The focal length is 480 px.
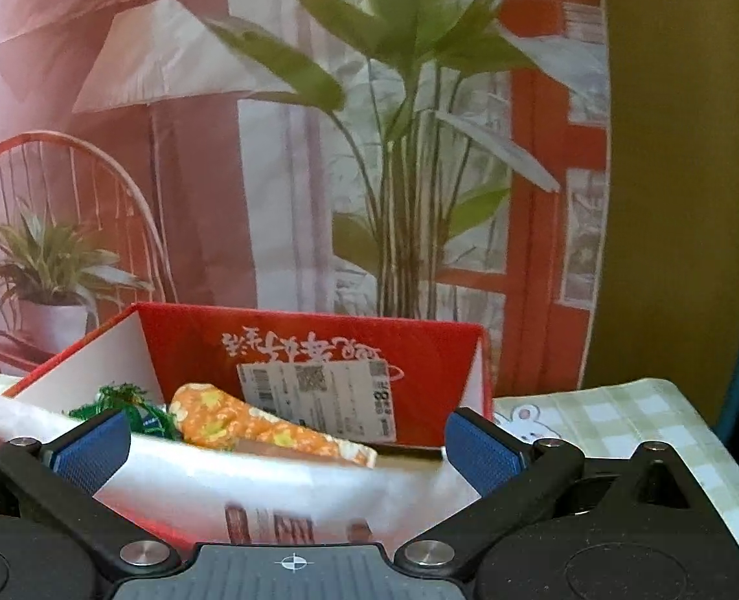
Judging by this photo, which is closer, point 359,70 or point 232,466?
point 232,466

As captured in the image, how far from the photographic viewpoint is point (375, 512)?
0.159 meters

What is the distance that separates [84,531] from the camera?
2.09 inches

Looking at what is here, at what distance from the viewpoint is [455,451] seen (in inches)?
5.01

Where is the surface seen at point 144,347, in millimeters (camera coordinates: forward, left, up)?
(411, 207, -45)

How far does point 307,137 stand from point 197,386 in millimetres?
272

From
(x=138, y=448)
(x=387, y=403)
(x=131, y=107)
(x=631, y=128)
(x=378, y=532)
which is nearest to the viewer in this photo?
(x=378, y=532)

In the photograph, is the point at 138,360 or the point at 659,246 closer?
the point at 138,360

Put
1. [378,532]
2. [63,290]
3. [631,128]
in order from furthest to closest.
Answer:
[63,290]
[631,128]
[378,532]

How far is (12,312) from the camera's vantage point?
24.22 inches

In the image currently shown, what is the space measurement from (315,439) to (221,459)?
0.180m

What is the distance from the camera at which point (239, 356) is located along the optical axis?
1.303 feet

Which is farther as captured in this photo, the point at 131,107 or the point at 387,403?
the point at 131,107

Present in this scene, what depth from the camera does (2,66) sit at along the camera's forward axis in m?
0.463

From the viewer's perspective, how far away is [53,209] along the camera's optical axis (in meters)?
0.537

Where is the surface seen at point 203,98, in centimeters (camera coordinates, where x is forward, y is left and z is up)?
(46.9, 17.4, 22.1)

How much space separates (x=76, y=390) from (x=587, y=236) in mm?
506

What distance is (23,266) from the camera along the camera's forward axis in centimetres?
57.8

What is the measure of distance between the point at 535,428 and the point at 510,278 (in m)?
0.160

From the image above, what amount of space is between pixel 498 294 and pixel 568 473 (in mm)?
450

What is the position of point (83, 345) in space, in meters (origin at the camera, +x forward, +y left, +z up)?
(0.338, 0.228, -0.037)

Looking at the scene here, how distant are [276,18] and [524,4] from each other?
25.3 cm

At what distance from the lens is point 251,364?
396 millimetres
